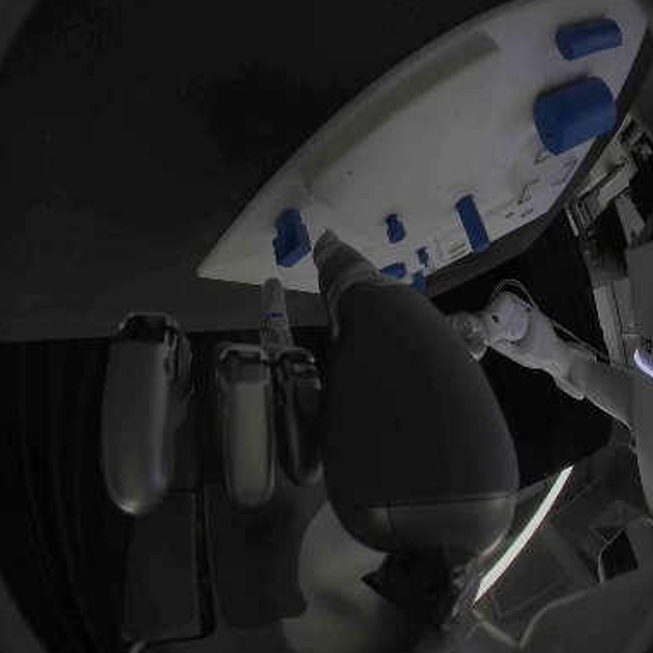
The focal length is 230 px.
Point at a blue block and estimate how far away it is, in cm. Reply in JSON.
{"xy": [292, 244], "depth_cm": 13.6}
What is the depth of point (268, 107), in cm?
8.3
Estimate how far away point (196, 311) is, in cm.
23.6
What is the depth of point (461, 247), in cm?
30.5
